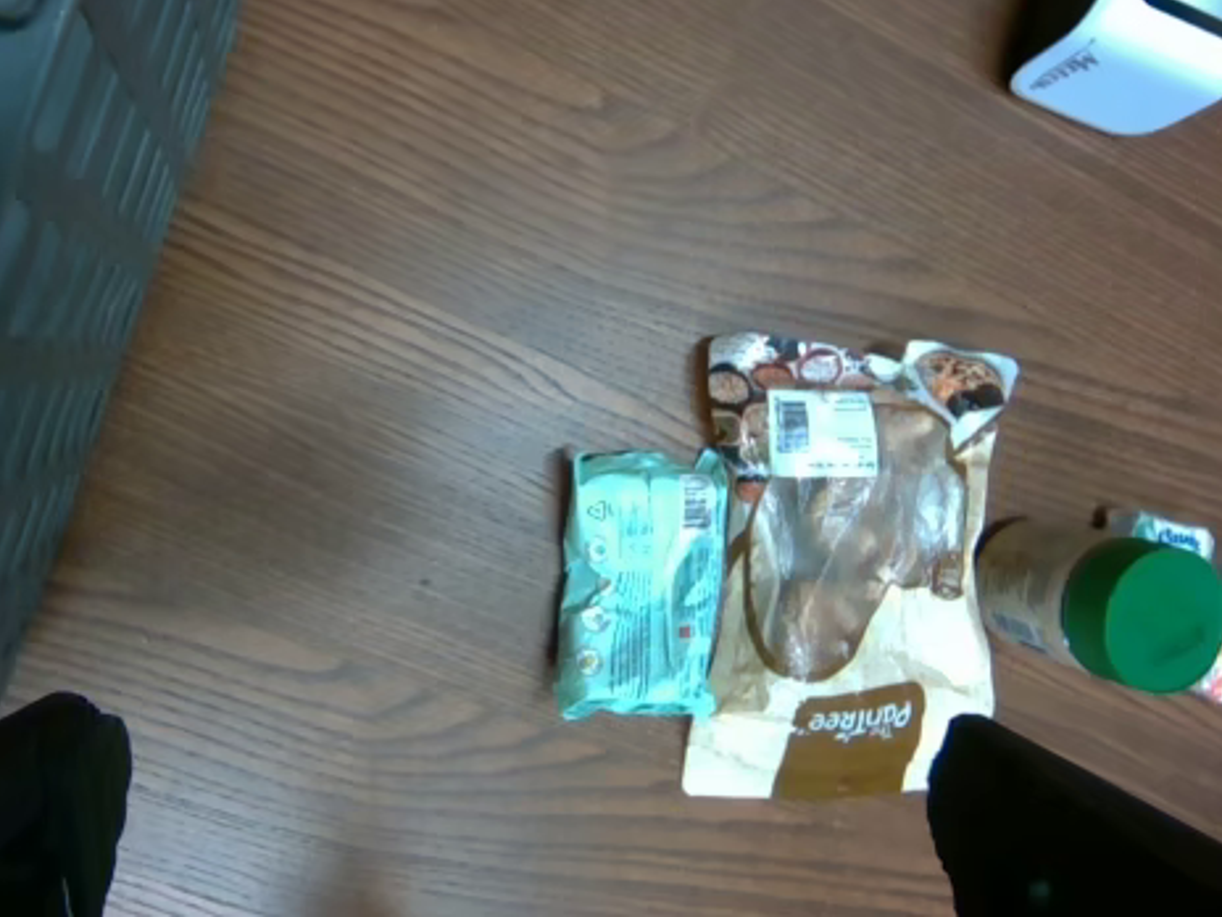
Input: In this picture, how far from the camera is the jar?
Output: Around 36.3 centimetres.
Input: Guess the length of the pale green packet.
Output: Around 11.4 centimetres.
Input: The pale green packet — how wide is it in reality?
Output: Around 7.0 centimetres.
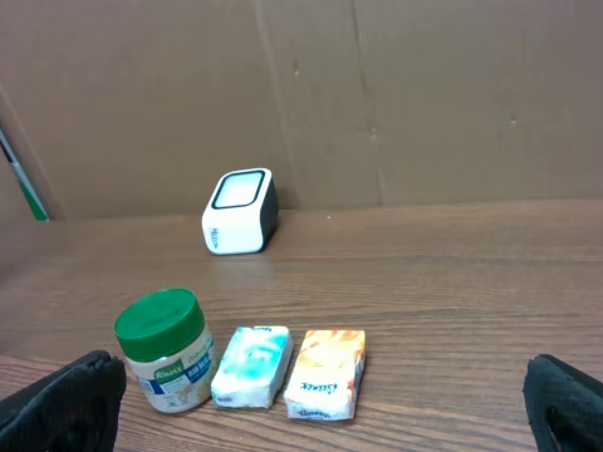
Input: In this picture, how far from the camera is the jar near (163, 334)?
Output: Around 30.6 centimetres.
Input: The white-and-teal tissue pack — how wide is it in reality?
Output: Around 5.5 centimetres.
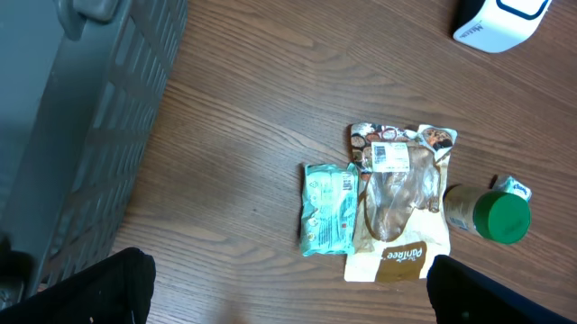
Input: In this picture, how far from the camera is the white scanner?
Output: Around 37.9 centimetres.
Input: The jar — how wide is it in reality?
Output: Around 6.0 centimetres.
